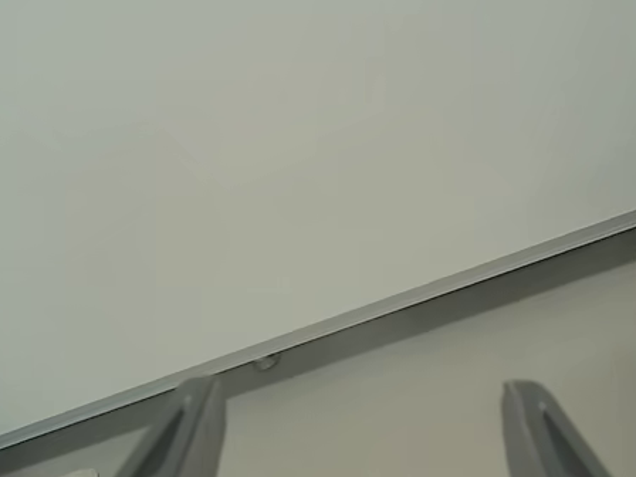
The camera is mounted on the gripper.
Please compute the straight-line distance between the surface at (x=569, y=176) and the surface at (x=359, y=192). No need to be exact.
Estimated: 20 cm.

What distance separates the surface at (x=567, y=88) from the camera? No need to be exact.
Looks like 62 cm.

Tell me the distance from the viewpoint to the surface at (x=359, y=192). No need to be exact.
Close to 68 cm.

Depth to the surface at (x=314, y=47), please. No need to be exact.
Around 60 cm.

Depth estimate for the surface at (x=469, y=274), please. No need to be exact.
Depth: 73 cm.

